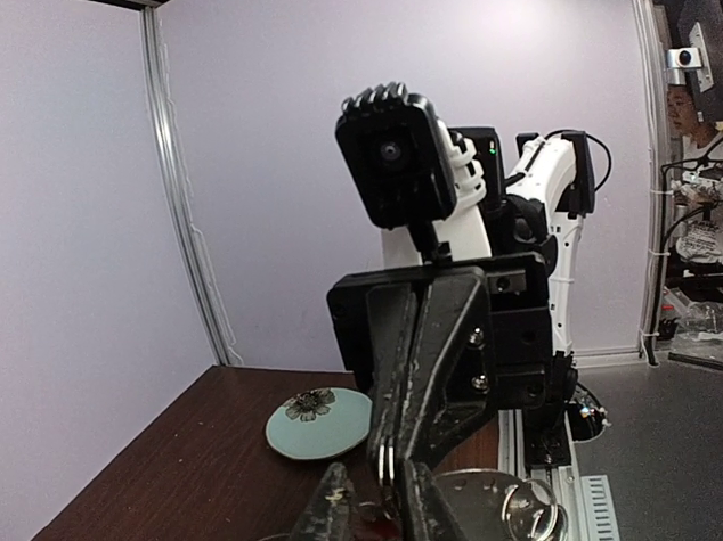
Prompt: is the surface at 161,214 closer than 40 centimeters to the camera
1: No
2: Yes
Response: 1

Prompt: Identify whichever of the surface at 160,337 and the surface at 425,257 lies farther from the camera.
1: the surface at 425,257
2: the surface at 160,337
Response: 2

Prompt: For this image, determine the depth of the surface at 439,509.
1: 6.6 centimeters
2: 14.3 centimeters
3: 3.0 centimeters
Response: 1

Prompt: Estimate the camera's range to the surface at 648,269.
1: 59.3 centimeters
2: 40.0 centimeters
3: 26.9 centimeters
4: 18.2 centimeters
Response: 1

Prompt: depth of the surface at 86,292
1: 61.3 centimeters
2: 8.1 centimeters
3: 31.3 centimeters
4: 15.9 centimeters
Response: 1

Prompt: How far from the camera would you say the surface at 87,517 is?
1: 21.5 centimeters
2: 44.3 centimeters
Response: 2

